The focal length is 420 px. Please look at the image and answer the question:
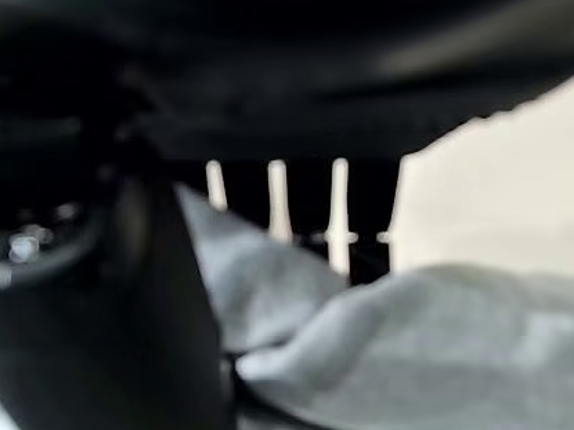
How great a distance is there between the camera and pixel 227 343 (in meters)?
0.119

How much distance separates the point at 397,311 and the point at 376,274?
0.95 inches

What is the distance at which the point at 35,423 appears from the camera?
0.066m

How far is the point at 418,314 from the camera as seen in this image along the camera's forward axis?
0.118 meters

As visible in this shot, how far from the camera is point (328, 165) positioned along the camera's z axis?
11.5 cm

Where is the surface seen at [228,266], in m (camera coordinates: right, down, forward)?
(-0.017, 0.015, 0.124)

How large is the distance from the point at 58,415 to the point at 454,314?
0.101m

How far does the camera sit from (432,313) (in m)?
0.119

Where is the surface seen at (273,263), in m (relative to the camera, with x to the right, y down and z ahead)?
(-0.004, 0.015, 0.123)

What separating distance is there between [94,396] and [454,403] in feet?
0.308

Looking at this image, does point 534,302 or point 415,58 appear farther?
point 534,302

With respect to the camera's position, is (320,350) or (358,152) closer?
(358,152)

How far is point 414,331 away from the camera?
0.117m

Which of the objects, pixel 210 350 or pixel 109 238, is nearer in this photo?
pixel 109 238

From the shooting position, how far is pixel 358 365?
0.377 feet

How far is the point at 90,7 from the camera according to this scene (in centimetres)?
4.3

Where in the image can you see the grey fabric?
(468, 378)

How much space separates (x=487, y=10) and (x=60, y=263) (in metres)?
0.058
